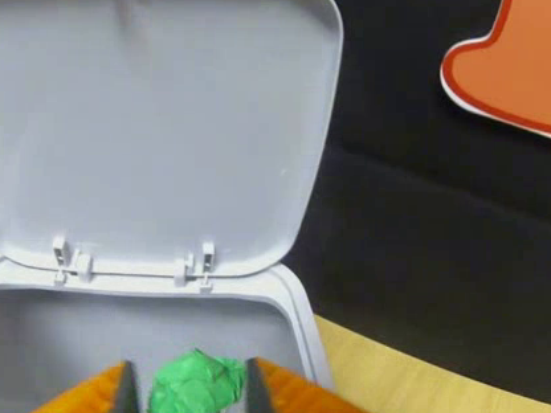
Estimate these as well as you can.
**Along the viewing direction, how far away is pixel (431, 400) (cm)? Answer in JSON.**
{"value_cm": 49.2}

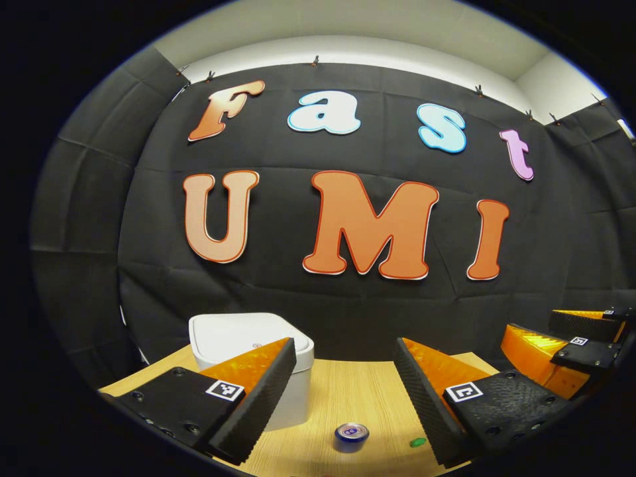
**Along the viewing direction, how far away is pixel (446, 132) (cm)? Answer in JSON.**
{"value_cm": 55.8}

